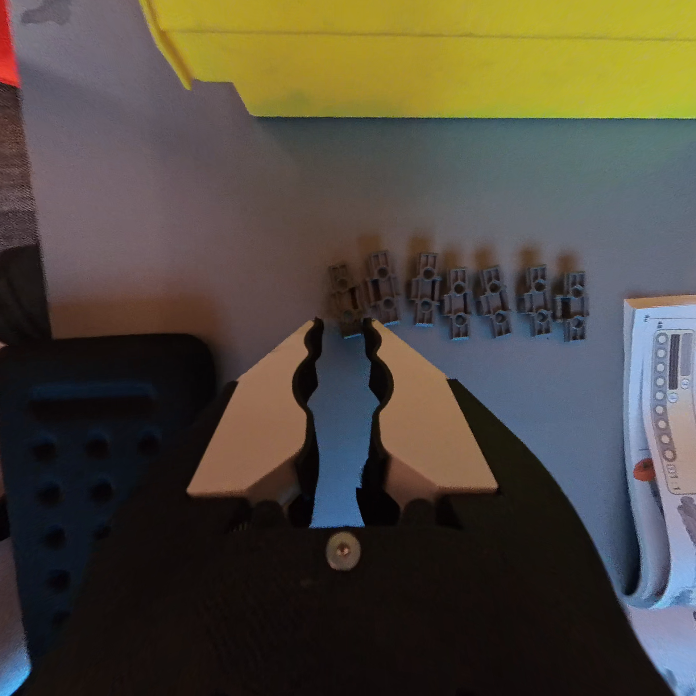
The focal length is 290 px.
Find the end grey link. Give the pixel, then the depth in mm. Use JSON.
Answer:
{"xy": [344, 299], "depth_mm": 152}

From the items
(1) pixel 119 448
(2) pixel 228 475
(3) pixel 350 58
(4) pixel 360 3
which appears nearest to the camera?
(2) pixel 228 475

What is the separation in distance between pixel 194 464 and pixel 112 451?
0.103m

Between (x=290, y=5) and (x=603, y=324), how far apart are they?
0.666ft

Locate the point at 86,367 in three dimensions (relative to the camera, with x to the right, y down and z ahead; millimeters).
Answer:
(-120, 9, 134)

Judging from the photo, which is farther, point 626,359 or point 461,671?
point 626,359

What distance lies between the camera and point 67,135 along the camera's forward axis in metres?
0.143

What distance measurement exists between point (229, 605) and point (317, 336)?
0.312 ft

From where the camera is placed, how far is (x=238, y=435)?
0.076 metres

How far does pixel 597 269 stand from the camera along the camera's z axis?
16.4 cm

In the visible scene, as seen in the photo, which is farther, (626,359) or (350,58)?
(626,359)

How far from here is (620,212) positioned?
0.533 feet

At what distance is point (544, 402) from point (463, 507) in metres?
0.141

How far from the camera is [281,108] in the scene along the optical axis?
0.140 m

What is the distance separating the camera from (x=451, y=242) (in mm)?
159

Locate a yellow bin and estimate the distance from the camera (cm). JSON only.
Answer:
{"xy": [433, 67], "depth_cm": 11.6}

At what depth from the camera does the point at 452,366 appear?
165 millimetres

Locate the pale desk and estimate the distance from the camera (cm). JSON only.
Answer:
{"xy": [188, 226], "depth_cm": 15.0}

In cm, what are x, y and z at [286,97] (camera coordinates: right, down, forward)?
(-2.8, -11.3, 13.2)

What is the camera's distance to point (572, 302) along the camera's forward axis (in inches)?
6.22
